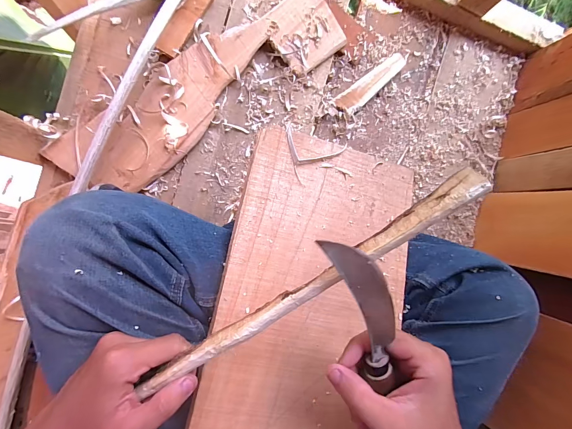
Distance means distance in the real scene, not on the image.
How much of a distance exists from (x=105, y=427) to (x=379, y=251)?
22.2 centimetres

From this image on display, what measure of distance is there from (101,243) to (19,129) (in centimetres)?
26.7

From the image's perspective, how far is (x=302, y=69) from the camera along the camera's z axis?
1.574 ft

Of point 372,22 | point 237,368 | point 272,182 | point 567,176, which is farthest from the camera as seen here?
point 372,22

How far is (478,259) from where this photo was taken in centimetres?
35.6

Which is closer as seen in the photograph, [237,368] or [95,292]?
[95,292]

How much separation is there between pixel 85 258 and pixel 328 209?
0.756 ft

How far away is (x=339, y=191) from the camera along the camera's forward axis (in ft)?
1.129

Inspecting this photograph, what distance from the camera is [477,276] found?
1.155 feet

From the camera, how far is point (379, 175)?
0.365m

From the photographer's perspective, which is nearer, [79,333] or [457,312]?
[79,333]

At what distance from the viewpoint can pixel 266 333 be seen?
29.3 cm

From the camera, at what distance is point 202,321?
29.4cm

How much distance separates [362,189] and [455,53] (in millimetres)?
376

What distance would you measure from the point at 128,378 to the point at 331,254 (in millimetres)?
175

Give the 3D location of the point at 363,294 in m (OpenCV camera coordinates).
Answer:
(0.049, 0.051, 0.193)

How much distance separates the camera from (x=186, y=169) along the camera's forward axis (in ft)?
1.564

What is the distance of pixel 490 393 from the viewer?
0.345m

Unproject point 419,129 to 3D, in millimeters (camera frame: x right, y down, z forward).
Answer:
(231, -147, 528)

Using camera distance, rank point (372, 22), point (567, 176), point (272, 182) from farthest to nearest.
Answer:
point (372, 22) → point (567, 176) → point (272, 182)

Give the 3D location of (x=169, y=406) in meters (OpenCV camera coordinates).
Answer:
(-0.084, 0.138, 0.219)

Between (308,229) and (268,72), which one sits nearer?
(308,229)

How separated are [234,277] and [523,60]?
0.627 meters
